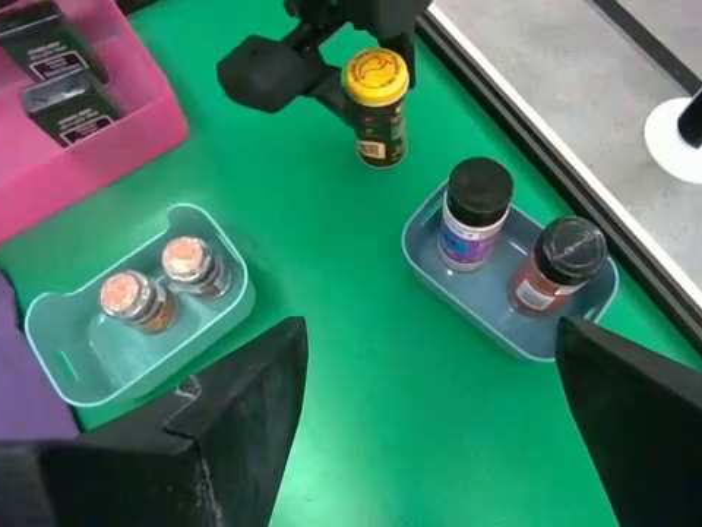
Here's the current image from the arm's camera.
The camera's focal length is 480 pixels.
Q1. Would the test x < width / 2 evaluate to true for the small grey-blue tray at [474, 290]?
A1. no

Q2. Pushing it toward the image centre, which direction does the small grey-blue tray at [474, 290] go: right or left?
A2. left

